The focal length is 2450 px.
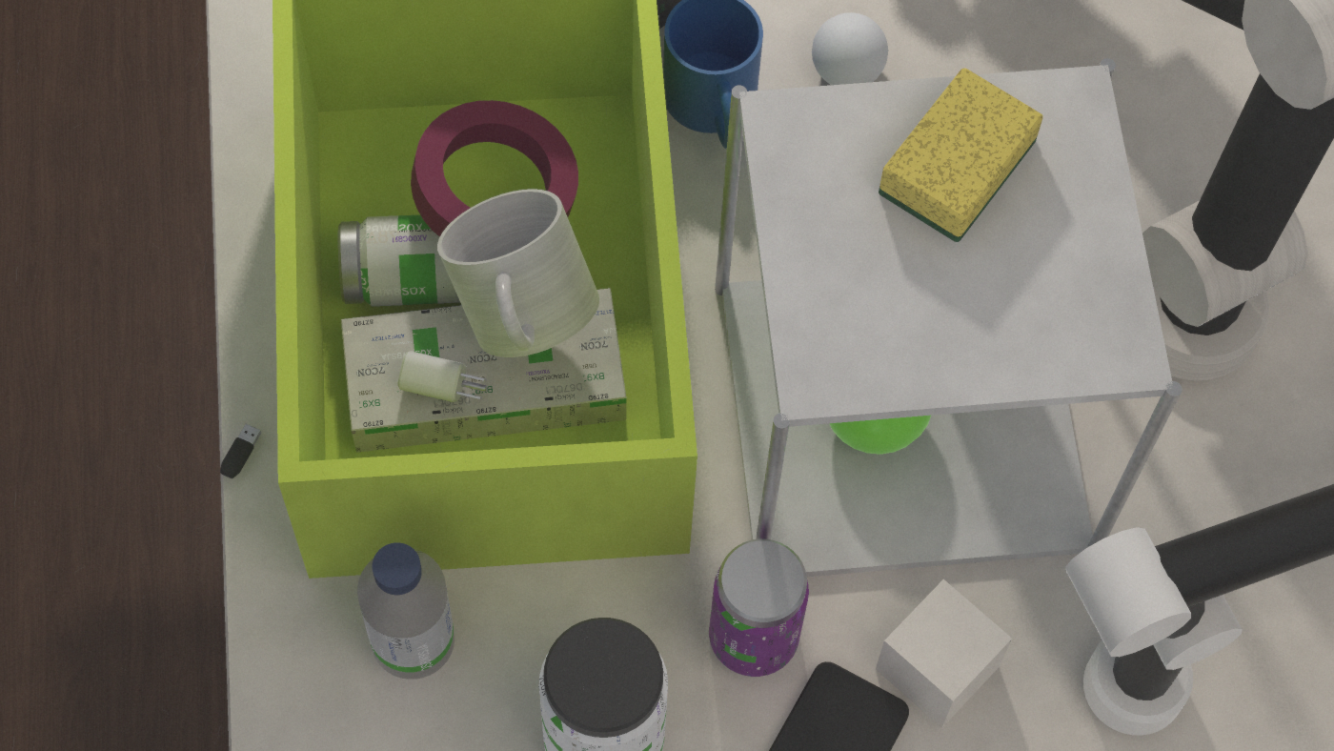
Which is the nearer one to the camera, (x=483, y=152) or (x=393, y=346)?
(x=393, y=346)

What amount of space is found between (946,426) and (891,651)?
191 millimetres

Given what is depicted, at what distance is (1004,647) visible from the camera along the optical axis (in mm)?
1600

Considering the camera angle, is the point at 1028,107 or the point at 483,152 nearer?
the point at 1028,107

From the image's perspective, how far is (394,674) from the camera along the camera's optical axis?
1635mm

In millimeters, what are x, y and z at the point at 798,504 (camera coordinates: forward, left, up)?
(1687, -90, -89)

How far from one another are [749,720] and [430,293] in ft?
1.217

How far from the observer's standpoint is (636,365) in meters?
1.736

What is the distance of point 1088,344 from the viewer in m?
1.453

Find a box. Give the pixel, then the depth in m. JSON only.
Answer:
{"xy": [513, 384], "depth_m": 1.686}

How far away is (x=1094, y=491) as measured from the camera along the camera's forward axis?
170.6 cm

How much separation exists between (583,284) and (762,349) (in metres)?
0.173

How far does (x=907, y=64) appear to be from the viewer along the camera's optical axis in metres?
1.851

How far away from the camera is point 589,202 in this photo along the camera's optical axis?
1.791m

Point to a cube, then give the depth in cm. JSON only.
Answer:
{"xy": [942, 653], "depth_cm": 159.2}

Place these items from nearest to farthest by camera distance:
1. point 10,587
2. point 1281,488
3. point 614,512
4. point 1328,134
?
1. point 1328,134
2. point 614,512
3. point 1281,488
4. point 10,587

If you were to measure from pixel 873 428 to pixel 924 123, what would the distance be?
0.255 meters

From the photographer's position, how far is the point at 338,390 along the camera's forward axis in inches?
67.86

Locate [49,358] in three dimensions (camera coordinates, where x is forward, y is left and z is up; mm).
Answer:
(2441, 616, 17)
